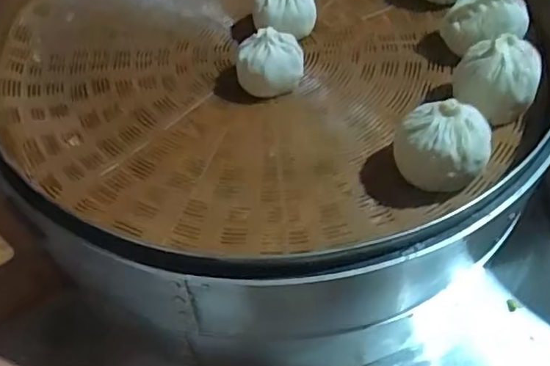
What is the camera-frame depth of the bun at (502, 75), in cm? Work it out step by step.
Edges: (527, 41), (475, 108)
Physical size across the line of sight: about 6.7 cm
Size in pixels = sqrt((527 - 475)^2 + (108 - 41)^2) = 85 px
Focal length: about 570 px
Depth = focal length * physical size / size in pixels = 570 * 6.7 / 85 = 44.9 cm
